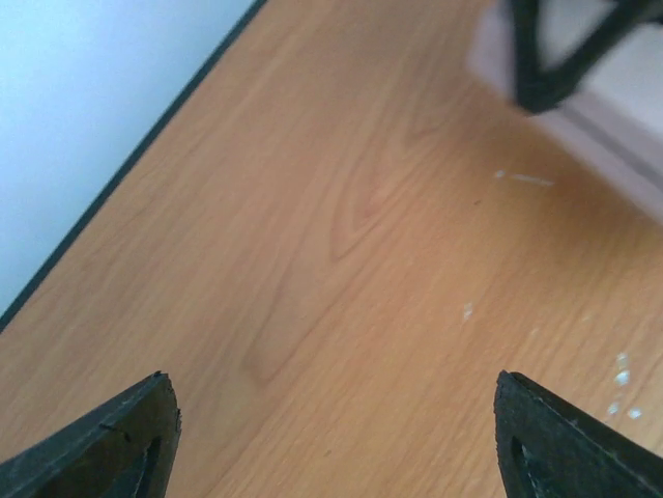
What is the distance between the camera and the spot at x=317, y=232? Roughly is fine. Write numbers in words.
two hundred seventy-four millimetres
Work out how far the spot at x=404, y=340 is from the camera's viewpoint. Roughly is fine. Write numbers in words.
two hundred thirty-six millimetres
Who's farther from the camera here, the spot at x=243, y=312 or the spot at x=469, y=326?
the spot at x=243, y=312
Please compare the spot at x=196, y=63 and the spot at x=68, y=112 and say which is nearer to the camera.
the spot at x=68, y=112
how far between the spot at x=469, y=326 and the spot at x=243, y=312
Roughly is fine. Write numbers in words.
one hundred forty-one millimetres
